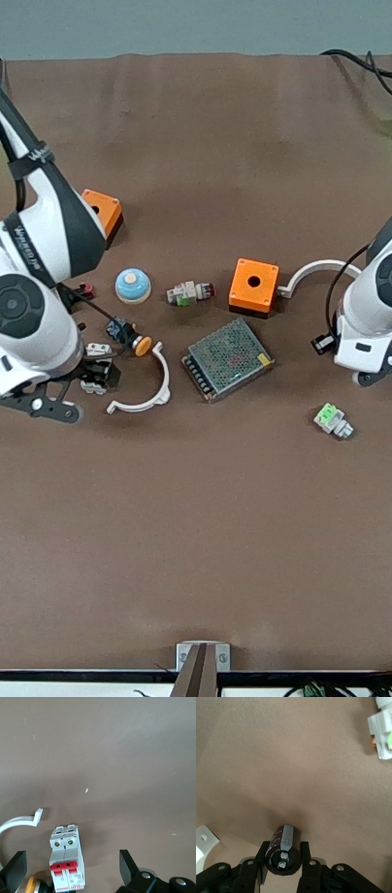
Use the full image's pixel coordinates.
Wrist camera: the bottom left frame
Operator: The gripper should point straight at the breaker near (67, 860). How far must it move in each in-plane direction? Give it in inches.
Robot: Left by 0.3 inches, down by 0.8 inches.
